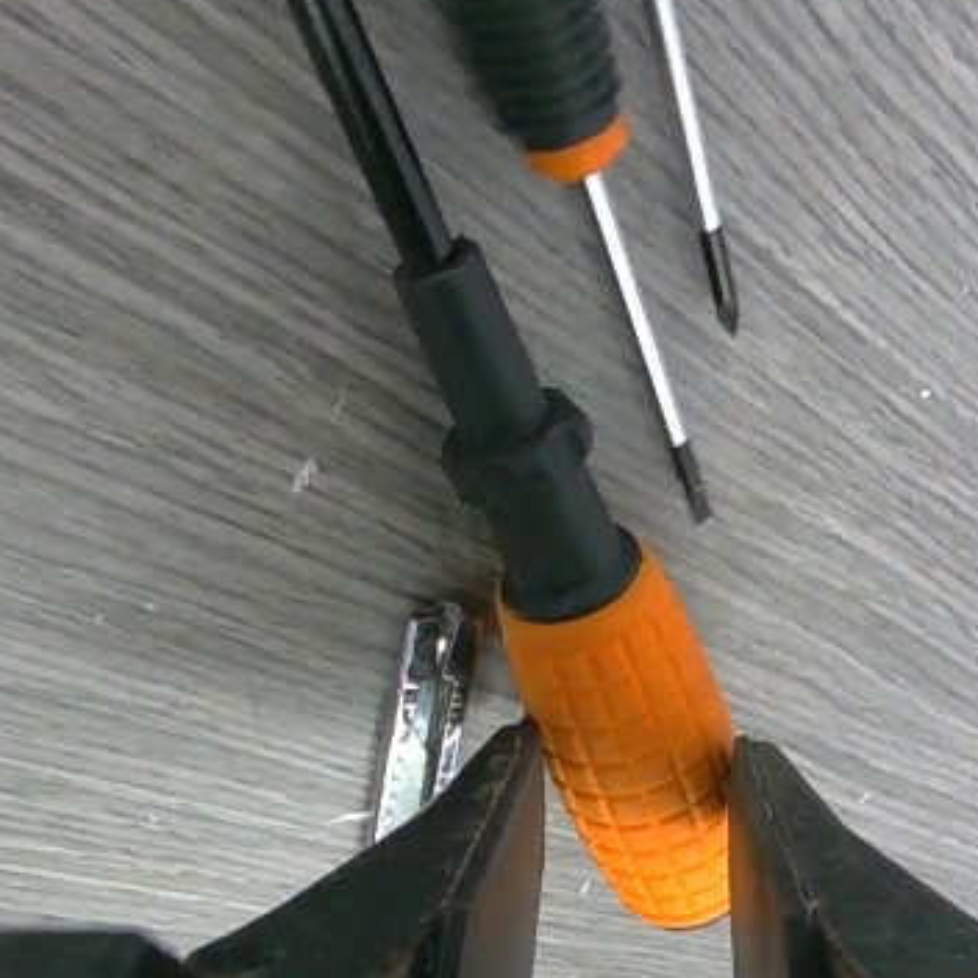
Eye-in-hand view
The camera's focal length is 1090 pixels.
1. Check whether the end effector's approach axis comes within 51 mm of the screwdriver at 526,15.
No.
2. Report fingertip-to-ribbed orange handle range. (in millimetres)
The gap is 18 mm.
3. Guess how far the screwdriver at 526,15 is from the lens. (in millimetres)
About 101 mm.
